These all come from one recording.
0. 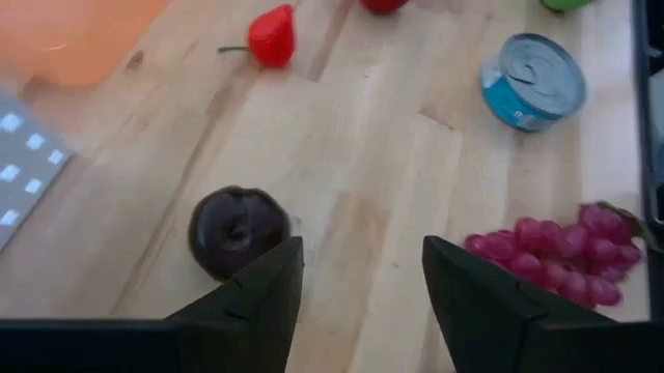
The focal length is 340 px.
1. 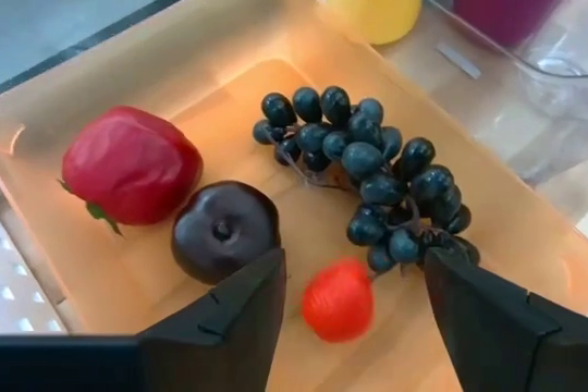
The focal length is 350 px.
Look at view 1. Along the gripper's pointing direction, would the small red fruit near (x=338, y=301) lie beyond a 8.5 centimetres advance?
No.
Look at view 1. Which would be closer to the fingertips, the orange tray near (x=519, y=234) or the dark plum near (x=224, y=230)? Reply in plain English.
The dark plum is nearest.
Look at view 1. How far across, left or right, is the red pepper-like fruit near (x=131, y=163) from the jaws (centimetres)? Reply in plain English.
Looks like 10.6 centimetres to the left.
